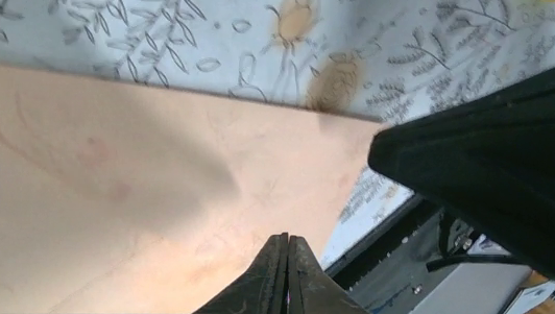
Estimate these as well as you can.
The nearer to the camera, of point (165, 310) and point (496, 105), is point (496, 105).
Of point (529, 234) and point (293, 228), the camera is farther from point (293, 228).
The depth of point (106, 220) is 14.4 centimetres.
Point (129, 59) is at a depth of 12.4 centimetres.
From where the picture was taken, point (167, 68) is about 13.2 centimetres away.
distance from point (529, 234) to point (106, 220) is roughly 14.0 centimetres
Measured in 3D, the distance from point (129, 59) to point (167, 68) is 1.1 centimetres.
